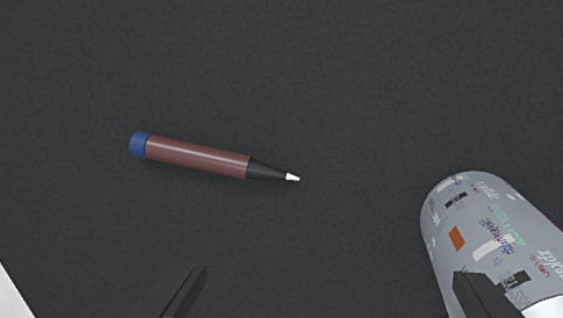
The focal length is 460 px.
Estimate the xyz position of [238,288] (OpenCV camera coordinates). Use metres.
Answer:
(-0.024, 0.076, 0.267)

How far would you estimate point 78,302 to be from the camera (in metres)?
0.287

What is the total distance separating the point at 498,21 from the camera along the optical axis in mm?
212

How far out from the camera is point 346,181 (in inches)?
9.53

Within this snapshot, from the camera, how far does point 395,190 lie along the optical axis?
0.238 m

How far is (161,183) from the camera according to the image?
26.1cm

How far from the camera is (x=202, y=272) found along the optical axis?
0.402ft

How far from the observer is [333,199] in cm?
24.5

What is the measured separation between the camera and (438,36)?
21.9 cm

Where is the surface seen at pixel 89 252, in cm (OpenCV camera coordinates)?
(-10.9, 5.5, 27.8)

